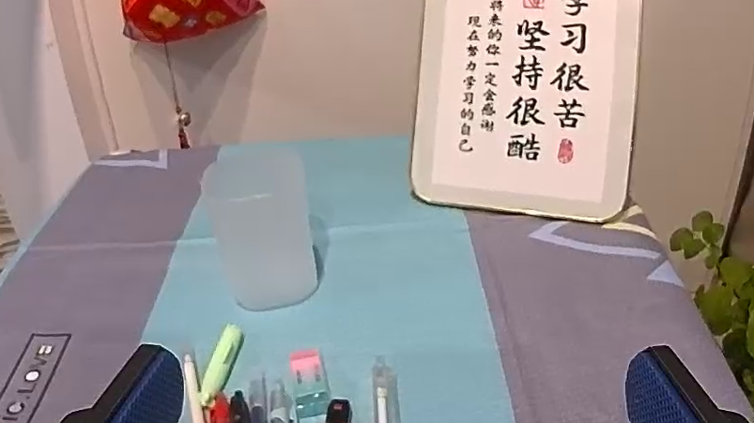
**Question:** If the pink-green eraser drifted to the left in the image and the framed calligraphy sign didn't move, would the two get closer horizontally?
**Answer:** No

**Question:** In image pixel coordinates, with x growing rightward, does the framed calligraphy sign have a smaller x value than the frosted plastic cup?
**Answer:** No

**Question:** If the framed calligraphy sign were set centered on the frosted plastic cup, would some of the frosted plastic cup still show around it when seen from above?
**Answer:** No

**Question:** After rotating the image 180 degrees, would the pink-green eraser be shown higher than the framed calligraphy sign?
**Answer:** Yes

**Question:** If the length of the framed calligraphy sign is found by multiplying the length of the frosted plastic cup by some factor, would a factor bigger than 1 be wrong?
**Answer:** No

